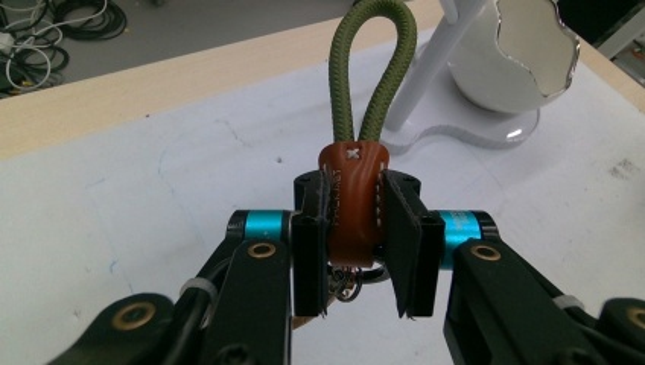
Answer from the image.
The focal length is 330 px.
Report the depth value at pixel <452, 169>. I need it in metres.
0.340 metres

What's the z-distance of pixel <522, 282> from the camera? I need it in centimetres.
6.2 centimetres

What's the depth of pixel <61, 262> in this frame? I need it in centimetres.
22.0 centimetres

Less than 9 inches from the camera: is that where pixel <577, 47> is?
No

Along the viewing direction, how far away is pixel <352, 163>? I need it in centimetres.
10.8 centimetres

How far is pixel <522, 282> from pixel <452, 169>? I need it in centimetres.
29.5 centimetres

